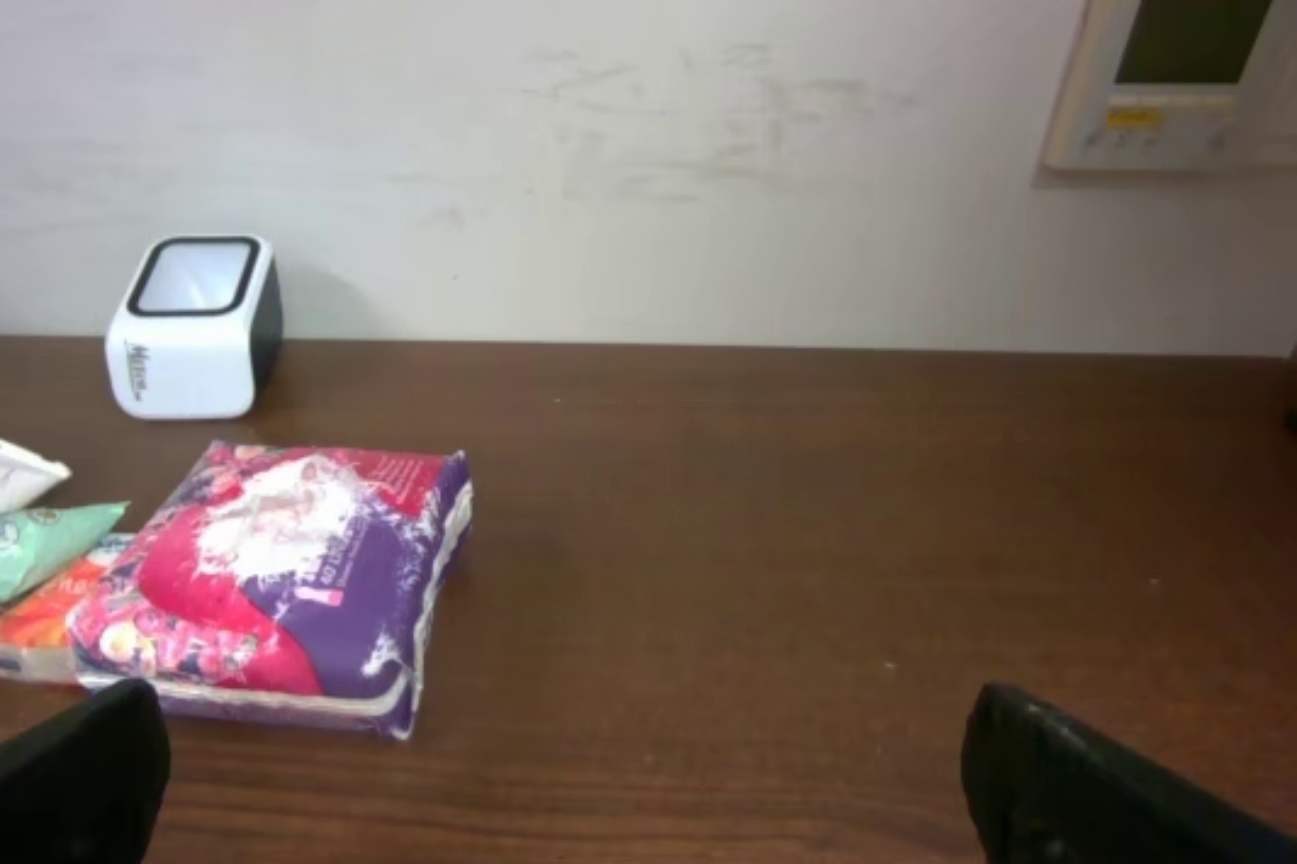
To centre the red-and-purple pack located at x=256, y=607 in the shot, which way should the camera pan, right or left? left
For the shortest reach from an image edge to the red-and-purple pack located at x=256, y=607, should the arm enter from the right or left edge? left
